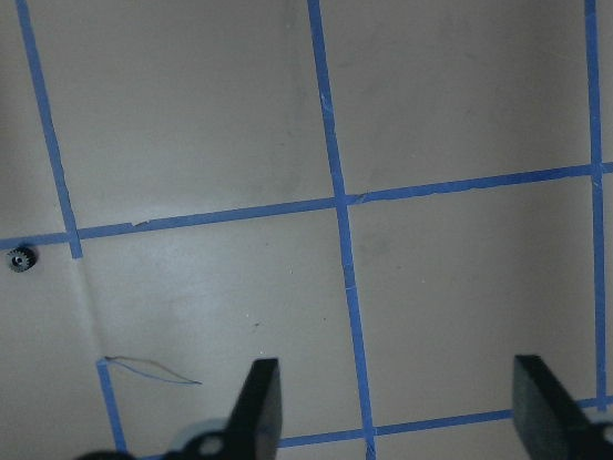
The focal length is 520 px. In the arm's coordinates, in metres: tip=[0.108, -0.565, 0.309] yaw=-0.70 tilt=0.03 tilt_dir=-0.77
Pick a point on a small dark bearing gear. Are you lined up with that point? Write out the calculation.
Small dark bearing gear: at (20, 259)
Going straight down, the gripper lands at: (359, 217)
Offset right in the image ≈ -0.310 m
Offset up in the image ≈ -0.031 m
Image right, in the arm's axes = (cos(yaw), sin(yaw)) = (cos(-0.70), sin(-0.70)) = (0.765, -0.644)
Image up, in the arm's axes = (-sin(yaw), cos(yaw)) = (0.644, 0.765)
Move = offset right × image right + offset up × image up = -0.310 × (0.765, -0.644) + (-0.031) × (0.644, 0.765) = (-0.257, 0.176) m
New position = tip + move = (0.108, -0.565) + (-0.257, 0.176) = (-0.149, -0.389) m
Length of the move = √((-0.257)² + 0.176²) = 0.311 m
Lined up (within 0.02 m)? 0.311 ≥ 0.02, so no
